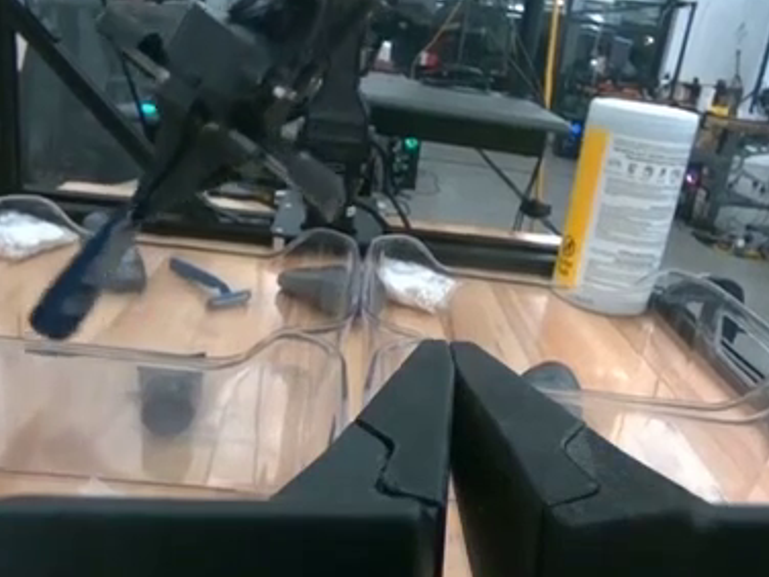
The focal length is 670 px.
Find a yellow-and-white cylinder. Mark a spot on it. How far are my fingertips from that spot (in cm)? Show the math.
Where the fingertips would meet: pixel (460, 367), depth ≈ 10.9 cm
Yellow-and-white cylinder: pixel (639, 134), depth ≈ 64.0 cm
Forward = object depth - fingertip depth = 64.0 - 10.9 = 53.1 cm
Right of the fingertips ≈ 22.5 cm
Down from the fingertips ≈ -13.5 cm
Straight-line distance = sqrt(forward^2 + right^2 + down^2) = sqrt(53.1^2 + 22.5^2 + (-13.5)^2) = 59.2 cm
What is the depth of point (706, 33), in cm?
496.0
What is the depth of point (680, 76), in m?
5.016
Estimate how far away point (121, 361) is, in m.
0.322
